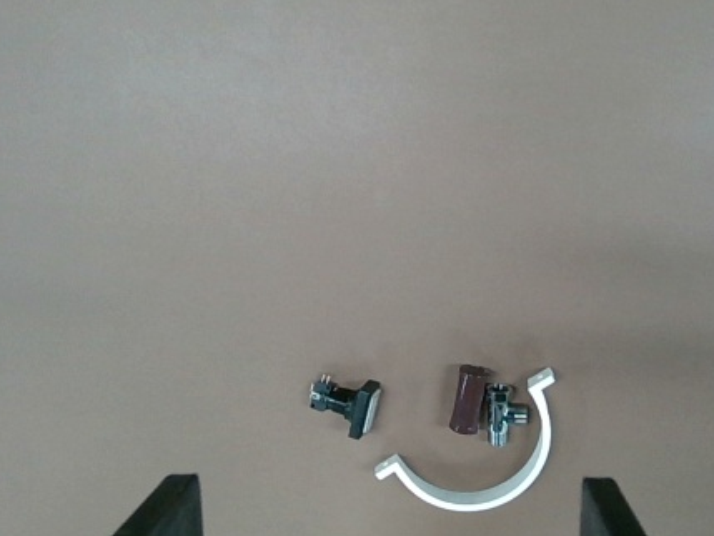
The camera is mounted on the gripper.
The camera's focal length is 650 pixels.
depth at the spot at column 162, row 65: 62 cm
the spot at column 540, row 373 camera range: 60 cm
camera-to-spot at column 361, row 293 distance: 62 cm
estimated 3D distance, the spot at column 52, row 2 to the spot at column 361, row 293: 39 cm
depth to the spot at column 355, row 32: 58 cm
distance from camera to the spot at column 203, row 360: 66 cm
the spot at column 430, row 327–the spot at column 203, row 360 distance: 23 cm
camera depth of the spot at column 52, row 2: 62 cm
